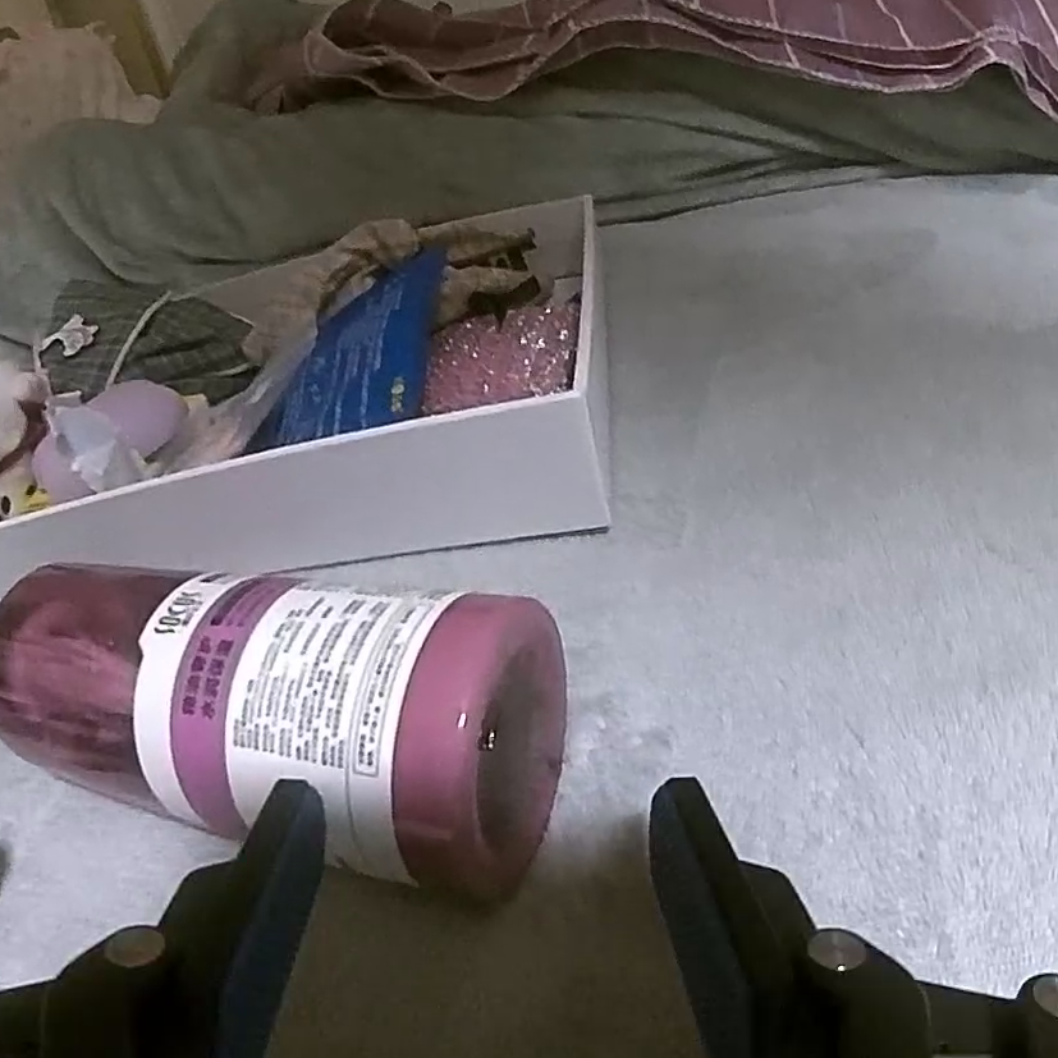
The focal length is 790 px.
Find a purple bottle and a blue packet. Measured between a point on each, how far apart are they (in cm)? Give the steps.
Purple bottle: pixel (169, 695), depth ~ 13.8 cm
Blue packet: pixel (361, 378), depth ~ 21.9 cm
Difference across the image ~ 8.5 cm
Depth difference = 21.9 - 13.8 = 8.1 cm
Distance = sqrt(difference across the image**2 + depth difference**2) = sqrt(8.5**2 + 8.1**2) = 11.7 cm
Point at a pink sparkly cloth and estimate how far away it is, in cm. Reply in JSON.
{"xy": [525, 355], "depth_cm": 22.1}
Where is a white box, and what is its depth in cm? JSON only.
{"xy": [503, 470], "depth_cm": 19.2}
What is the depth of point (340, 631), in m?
0.132
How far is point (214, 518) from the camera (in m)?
0.212
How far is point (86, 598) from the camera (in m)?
0.160
